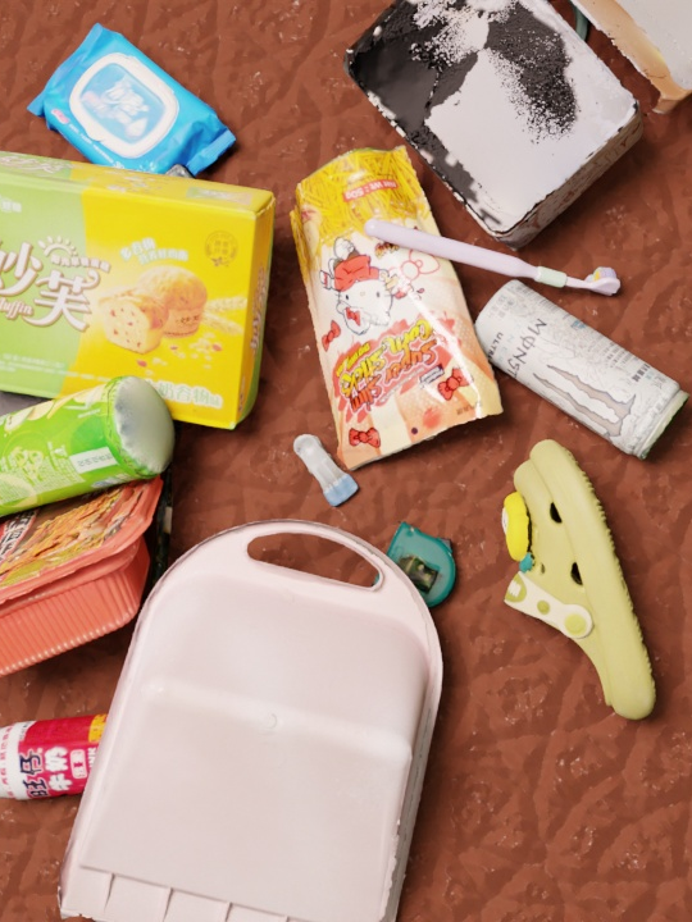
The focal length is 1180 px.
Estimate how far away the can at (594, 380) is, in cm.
80.8
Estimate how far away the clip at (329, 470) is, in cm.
84.8
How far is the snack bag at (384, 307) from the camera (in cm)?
83.3
